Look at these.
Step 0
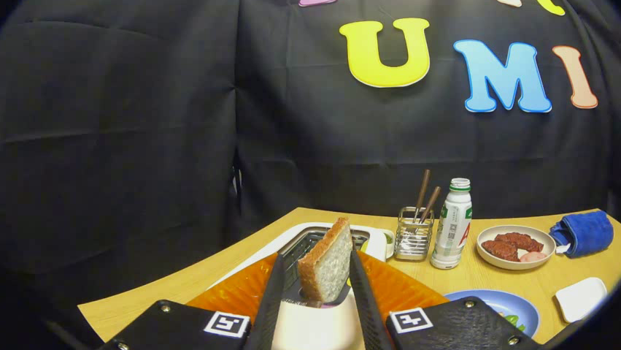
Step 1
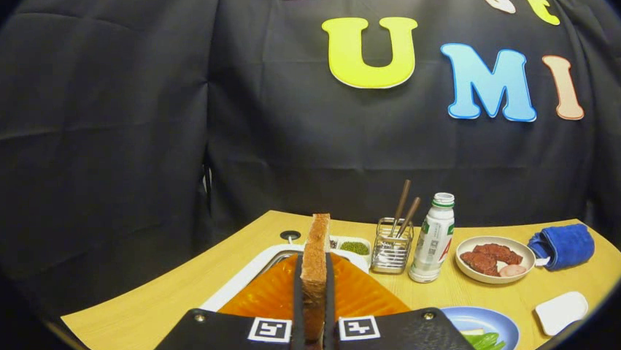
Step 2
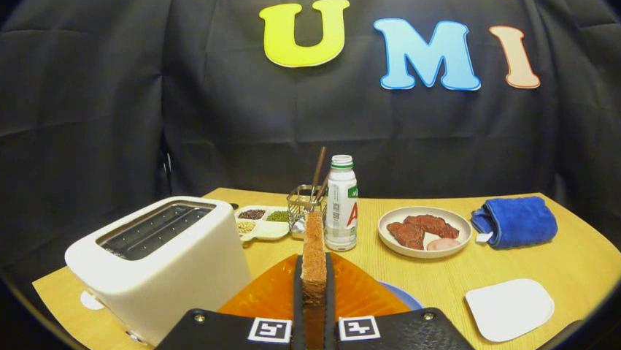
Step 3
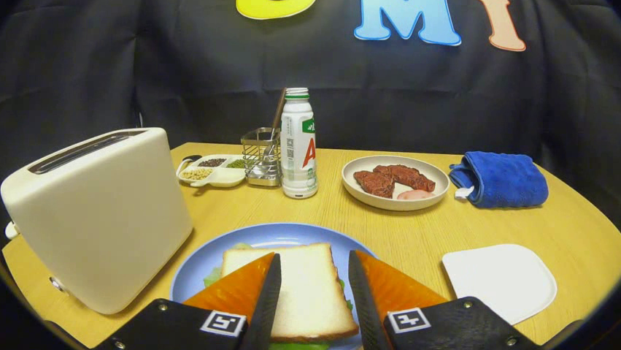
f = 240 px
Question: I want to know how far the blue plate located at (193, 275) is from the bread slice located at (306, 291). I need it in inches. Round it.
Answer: 6 inches

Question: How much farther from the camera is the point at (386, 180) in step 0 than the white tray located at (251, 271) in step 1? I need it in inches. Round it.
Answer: 20 inches

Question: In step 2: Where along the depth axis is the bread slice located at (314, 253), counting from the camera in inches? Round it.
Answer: 5 inches

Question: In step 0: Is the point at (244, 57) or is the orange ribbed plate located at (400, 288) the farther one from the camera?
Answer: the point at (244, 57)

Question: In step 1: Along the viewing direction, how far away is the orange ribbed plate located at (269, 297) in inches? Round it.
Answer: 4 inches

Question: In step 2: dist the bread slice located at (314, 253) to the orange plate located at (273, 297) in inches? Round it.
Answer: 2 inches

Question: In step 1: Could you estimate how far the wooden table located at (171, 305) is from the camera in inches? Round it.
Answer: 12 inches

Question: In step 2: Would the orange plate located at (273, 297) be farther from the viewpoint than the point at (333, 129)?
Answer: no

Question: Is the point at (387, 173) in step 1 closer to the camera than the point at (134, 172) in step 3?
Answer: no

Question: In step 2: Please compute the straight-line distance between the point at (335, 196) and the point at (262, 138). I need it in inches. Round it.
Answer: 17 inches

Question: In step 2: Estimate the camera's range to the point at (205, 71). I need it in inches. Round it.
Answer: 28 inches

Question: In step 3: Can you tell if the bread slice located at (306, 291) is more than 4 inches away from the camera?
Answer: yes

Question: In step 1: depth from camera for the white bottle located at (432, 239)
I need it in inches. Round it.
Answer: 14 inches

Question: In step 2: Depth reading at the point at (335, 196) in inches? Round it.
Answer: 16 inches

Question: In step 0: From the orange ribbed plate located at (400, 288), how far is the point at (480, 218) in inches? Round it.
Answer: 29 inches

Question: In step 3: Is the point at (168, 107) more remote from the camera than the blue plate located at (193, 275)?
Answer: yes

